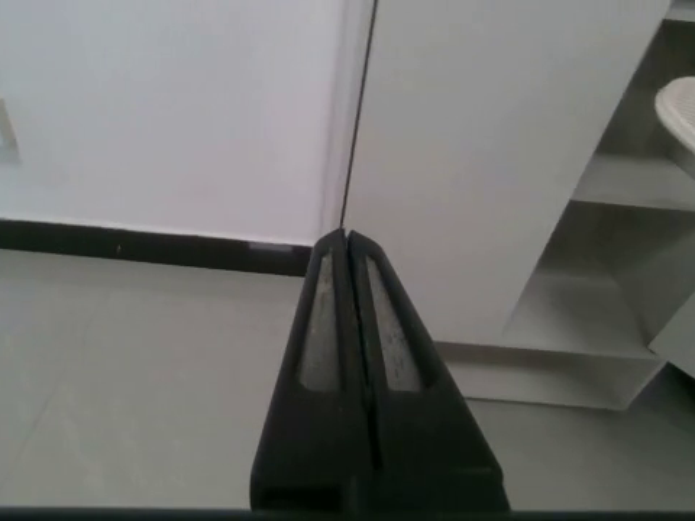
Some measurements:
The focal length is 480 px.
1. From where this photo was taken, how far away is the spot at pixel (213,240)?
72.7 centimetres
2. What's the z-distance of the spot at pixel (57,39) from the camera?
55.6 centimetres
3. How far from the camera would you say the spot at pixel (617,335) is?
61.0 centimetres
